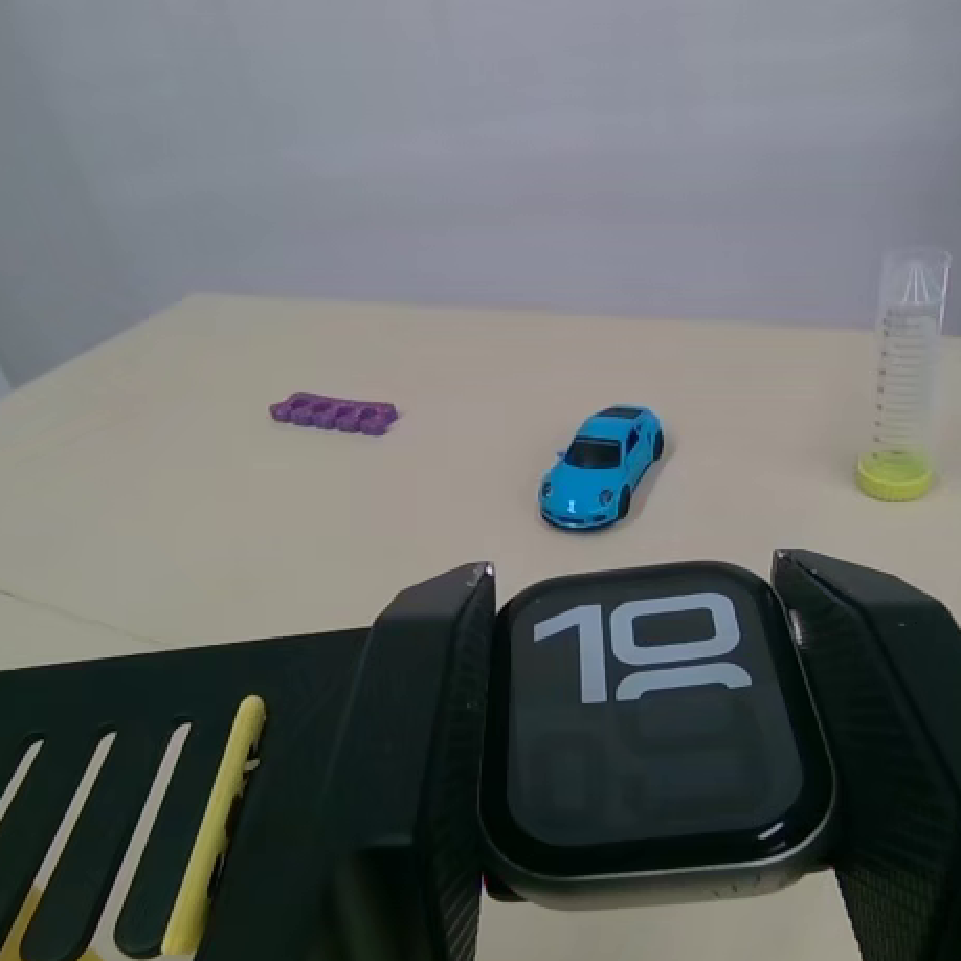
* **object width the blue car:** 4 cm.
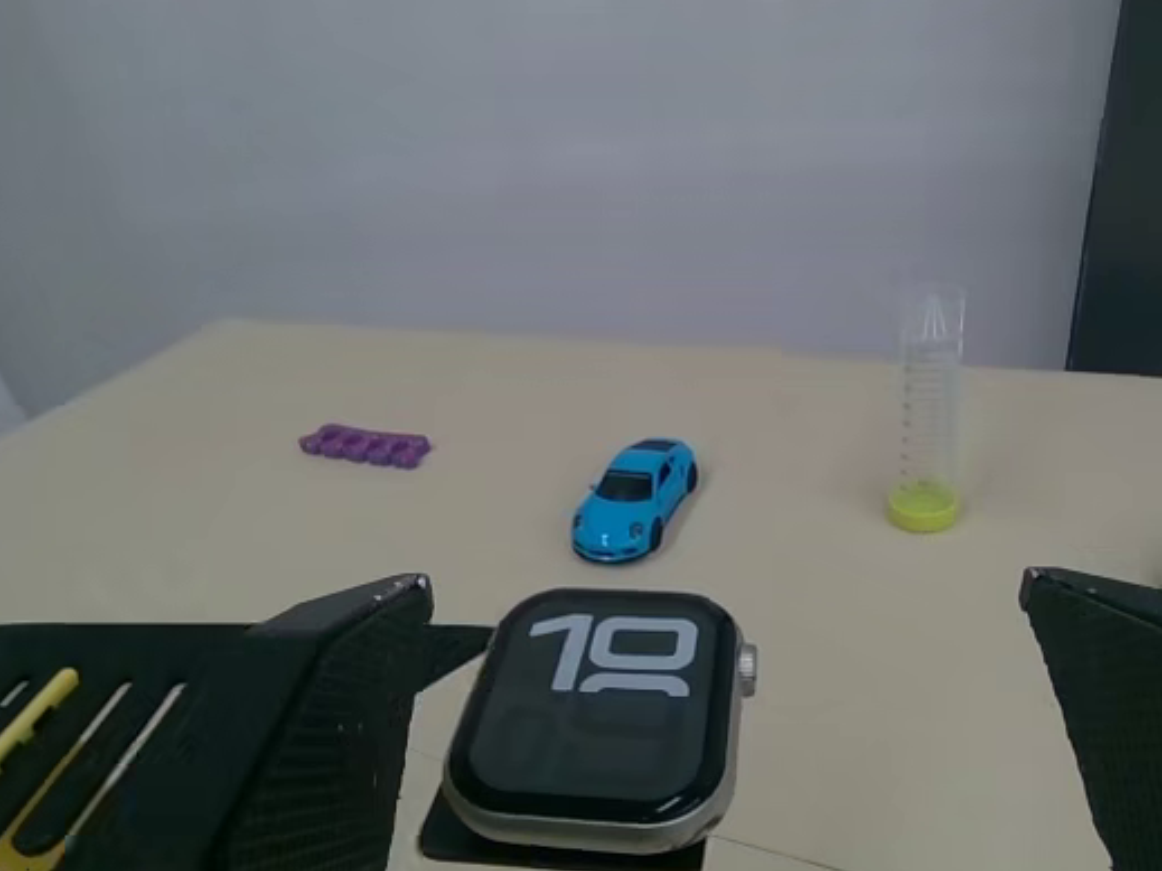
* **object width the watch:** 3 cm.
